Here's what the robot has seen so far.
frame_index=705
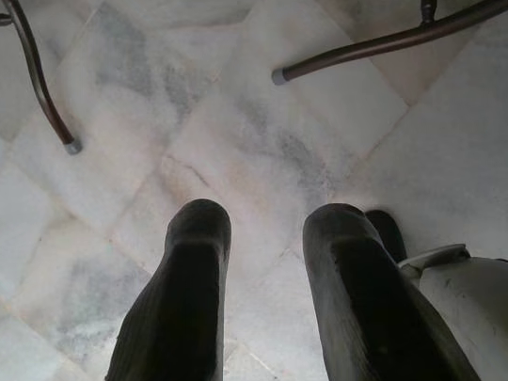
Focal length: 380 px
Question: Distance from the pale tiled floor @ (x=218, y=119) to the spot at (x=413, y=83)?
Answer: Somewhere around 30.8 cm.

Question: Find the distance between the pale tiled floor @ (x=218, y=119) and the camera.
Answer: Depth: 64.0 cm.

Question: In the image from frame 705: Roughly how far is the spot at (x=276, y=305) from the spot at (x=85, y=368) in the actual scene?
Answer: Straight line: 37.9 cm.

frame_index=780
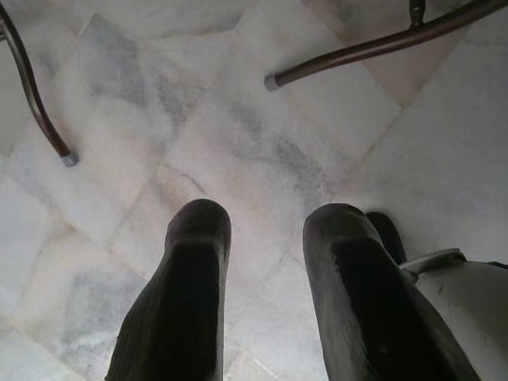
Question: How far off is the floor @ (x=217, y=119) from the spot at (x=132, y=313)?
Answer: Close to 56.4 cm.

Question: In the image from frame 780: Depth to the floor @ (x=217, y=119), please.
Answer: Somewhere near 64.0 cm.

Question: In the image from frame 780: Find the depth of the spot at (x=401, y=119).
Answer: The camera is 59.9 cm from the spot at (x=401, y=119).

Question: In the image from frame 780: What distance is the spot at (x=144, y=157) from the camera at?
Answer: Approximately 66.0 cm.

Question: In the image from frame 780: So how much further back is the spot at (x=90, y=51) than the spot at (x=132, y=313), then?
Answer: Just about 57.2 cm.

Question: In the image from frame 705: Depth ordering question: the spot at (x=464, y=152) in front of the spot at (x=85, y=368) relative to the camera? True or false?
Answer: True.

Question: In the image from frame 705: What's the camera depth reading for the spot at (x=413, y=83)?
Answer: Close to 59.6 cm.

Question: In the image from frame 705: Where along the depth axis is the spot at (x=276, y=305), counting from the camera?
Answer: Maybe 63.0 cm.

